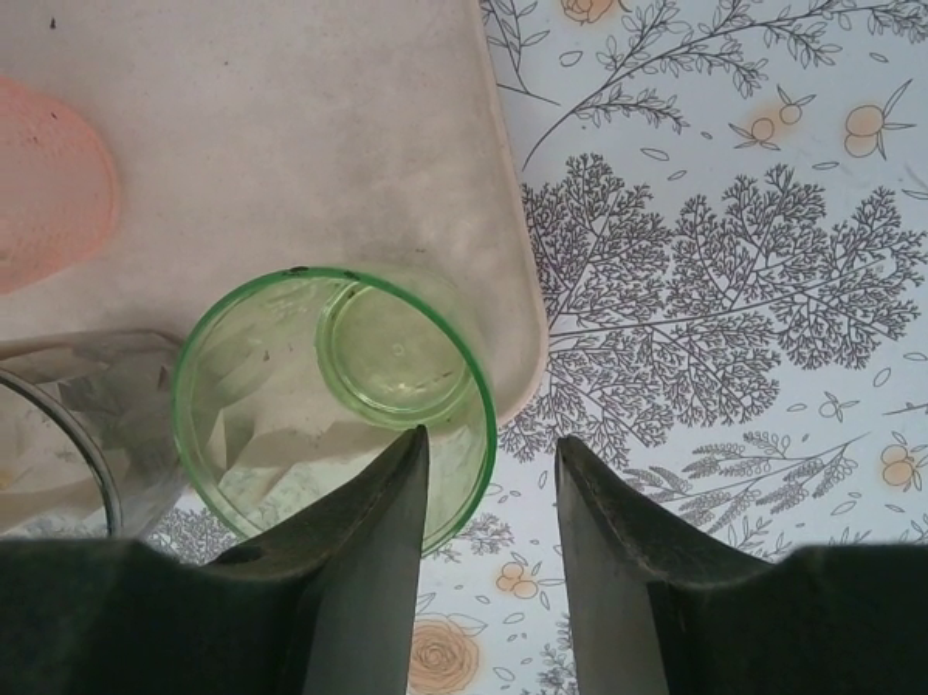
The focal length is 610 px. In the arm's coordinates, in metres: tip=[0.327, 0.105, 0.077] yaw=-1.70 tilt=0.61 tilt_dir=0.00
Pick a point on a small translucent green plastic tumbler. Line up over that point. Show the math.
Small translucent green plastic tumbler: pixel (397, 362)
Going straight down, the gripper lands at: (509, 380)
Error right in the image ~ -0.037 m
Error up in the image ~ 0.006 m
Image right, in the arm's axes = (cos(yaw), sin(yaw)) = (cos(-1.70), sin(-1.70)) = (-0.129, -0.992)
Image up, in the arm's axes = (-sin(yaw), cos(yaw)) = (0.992, -0.129)
Move = error right * image right + error up * image up = -0.037 * (-0.129, -0.992) + 0.006 * (0.992, -0.129) = (0.011, 0.036) m
Target = tip + move = (0.327, 0.105) + (0.011, 0.036) = (0.338, 0.141) m
Length of the move = sqrt(0.011**2 + 0.036**2) = 0.038 m
Already lined up (within 0.02 m)? 0.038 >= 0.02, so no
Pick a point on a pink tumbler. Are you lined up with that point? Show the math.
Pink tumbler: pixel (56, 169)
Going straight down, the gripper lands at: (509, 380)
Error right in the image ~ -0.124 m
Error up in the image ~ 0.067 m
Image right, in the arm's axes = (cos(yaw), sin(yaw)) = (cos(-1.70), sin(-1.70)) = (-0.129, -0.992)
Image up, in the arm's axes = (-sin(yaw), cos(yaw)) = (0.992, -0.129)
Move = error right * image right + error up * image up = -0.124 * (-0.129, -0.992) + 0.067 * (0.992, -0.129) = (0.082, 0.114) m
Target = tip + move = (0.327, 0.105) + (0.082, 0.114) = (0.409, 0.219) m
Length of the move = sqrt(0.082**2 + 0.114**2) = 0.140 m
Lined up (within 0.02 m)? 0.140 >= 0.02, so no
